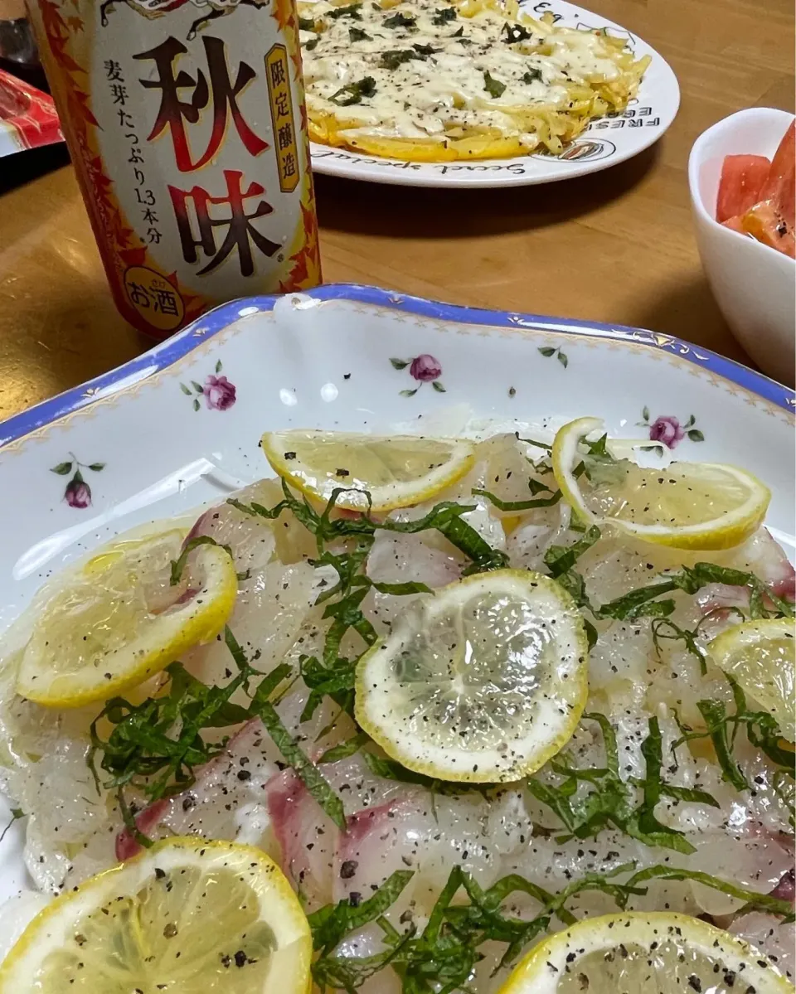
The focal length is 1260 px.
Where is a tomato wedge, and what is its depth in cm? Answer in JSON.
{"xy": [740, 185], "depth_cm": 36.1}
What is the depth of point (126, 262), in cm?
33.7
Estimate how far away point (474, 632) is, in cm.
26.0
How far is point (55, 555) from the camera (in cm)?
30.5
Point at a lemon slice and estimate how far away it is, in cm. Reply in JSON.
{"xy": [478, 679], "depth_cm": 25.5}
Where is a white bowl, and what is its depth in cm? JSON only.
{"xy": [742, 256], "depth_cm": 32.8}
